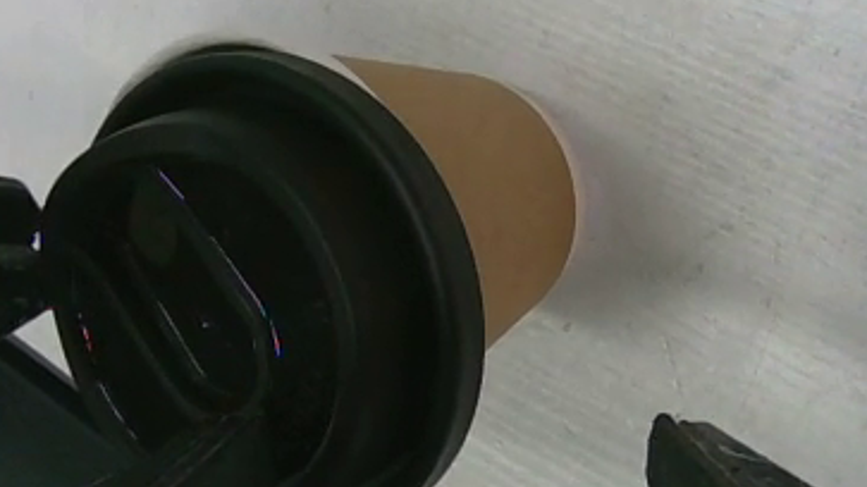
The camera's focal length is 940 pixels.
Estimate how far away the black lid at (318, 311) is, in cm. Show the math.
True size ~ 7.9 cm
Edge pixels: (79, 160), (473, 409)
Size in the image = sqrt((473 - 79)**2 + (409 - 160)**2) = 466 px
Distance from the camera = focal length * true size / size in the image = 940 * 7.9 / 466 = 15.9 cm
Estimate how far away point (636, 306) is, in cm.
23.7
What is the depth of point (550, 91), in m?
0.236
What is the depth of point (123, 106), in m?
0.168
